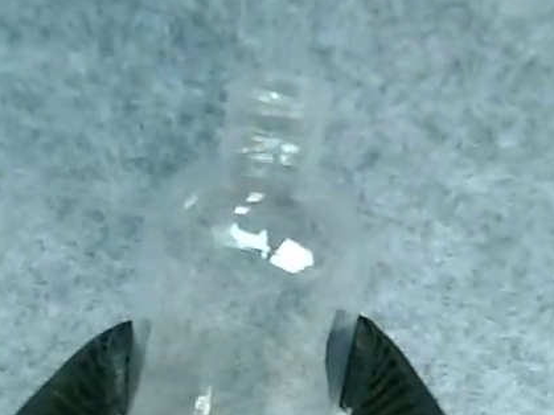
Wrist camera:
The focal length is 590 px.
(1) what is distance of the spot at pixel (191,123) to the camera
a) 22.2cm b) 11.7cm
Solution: b
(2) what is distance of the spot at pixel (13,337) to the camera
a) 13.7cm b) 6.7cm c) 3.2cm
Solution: a
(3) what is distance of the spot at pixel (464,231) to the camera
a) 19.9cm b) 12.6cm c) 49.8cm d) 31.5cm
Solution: b
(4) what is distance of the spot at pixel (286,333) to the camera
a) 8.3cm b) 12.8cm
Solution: b
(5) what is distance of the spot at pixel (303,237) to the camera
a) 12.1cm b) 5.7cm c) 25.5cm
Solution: a
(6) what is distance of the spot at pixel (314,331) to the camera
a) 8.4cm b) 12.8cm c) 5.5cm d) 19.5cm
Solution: b
